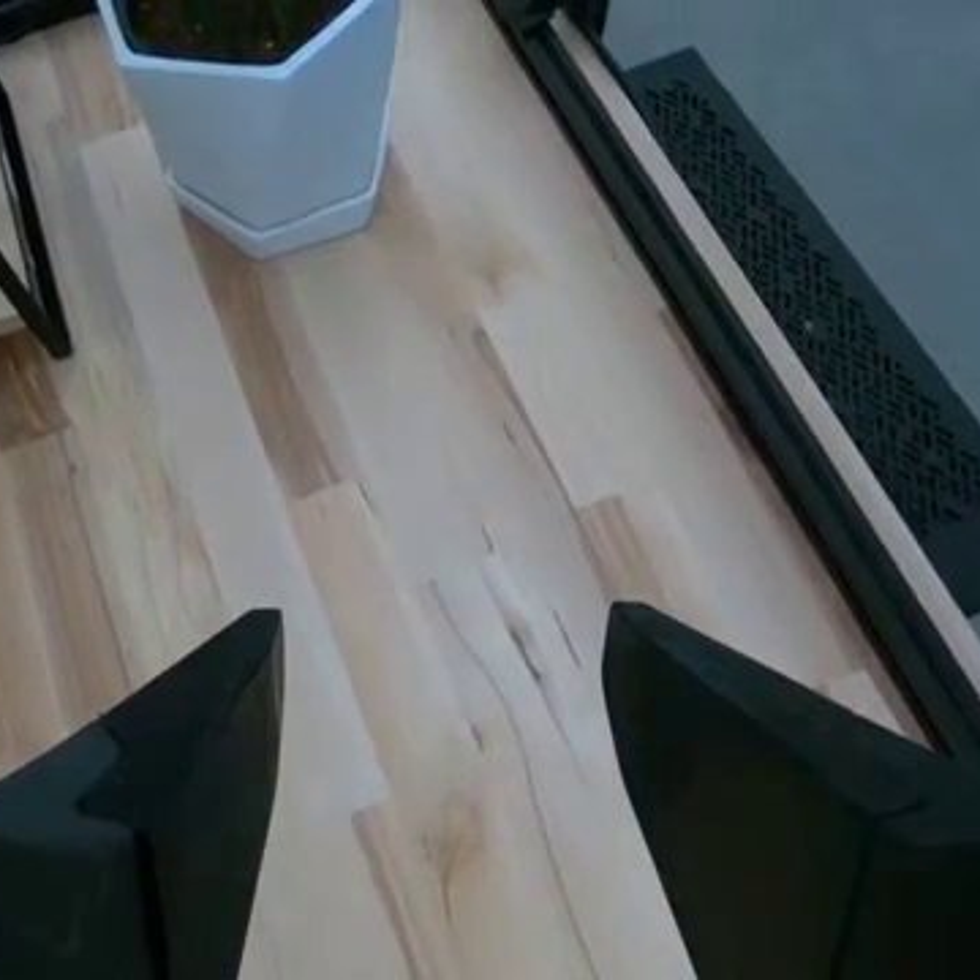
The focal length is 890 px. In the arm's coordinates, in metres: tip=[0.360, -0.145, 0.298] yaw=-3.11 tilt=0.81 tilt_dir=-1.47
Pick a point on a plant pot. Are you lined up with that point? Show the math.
Plant pot: at (270, 132)
Where the gripper would land if it went straight down: (437, 842)
Error right in the image: about -0.065 m
Error up in the image: about 0.291 m
Image right, in the arm's axes = (cos(yaw), sin(yaw)) = (cos(-3.11), sin(-3.11)) = (-1.000, -0.032)
Image up, in the arm's axes = (-sin(yaw), cos(yaw)) = (0.032, -1.000)
Move = error right * image right + error up * image up = -0.065 * (-1.000, -0.032) + 0.291 * (0.032, -1.000) = (0.074, -0.289) m
Goal = tip + move = (0.360, -0.145) + (0.074, -0.289) = (0.434, -0.434) m
Distance to move = sqrt(0.074^2 + (-0.289)^2) = 0.298 m
Lined up (within 0.02 m)? 0.298 >= 0.02, so no
